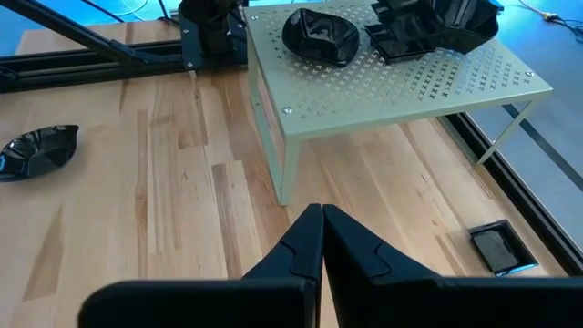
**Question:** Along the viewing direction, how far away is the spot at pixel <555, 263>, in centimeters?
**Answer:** roughly 37 cm

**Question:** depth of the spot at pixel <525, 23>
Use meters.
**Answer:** roughly 2.51 m

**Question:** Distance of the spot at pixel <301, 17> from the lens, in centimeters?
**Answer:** roughly 33 cm

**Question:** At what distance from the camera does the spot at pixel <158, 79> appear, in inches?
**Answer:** roughly 21 in

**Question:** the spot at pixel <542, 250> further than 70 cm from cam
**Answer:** no

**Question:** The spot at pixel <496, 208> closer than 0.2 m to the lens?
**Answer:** no

